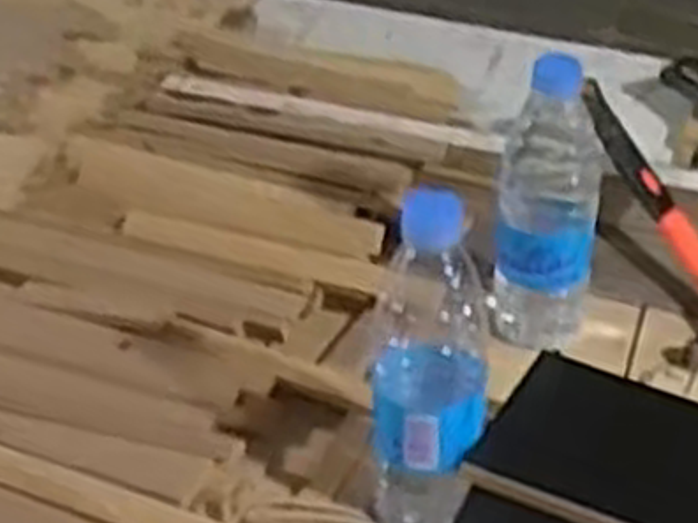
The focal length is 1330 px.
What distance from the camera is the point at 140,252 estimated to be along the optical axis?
0.962 meters

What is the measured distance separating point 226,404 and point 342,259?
153 millimetres

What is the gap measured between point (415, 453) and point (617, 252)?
31.3cm

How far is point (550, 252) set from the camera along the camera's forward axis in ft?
2.825

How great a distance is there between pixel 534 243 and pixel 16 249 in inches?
14.08

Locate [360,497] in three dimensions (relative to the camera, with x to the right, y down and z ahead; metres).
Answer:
(0.008, 0.141, 0.802)

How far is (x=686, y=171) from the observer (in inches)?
39.52

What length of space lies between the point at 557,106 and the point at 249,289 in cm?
25.3

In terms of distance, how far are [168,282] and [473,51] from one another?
41.6 centimetres

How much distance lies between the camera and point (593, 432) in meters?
0.767

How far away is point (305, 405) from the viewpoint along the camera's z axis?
867mm

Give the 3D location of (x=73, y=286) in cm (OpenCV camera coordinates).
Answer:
(-18.0, 1.7, 94.3)

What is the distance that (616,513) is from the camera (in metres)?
0.762

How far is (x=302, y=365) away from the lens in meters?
0.896

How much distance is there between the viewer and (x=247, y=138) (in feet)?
3.365

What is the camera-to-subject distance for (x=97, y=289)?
937 mm

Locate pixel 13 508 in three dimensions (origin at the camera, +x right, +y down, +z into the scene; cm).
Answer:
(-17.8, 13.5, 76.6)
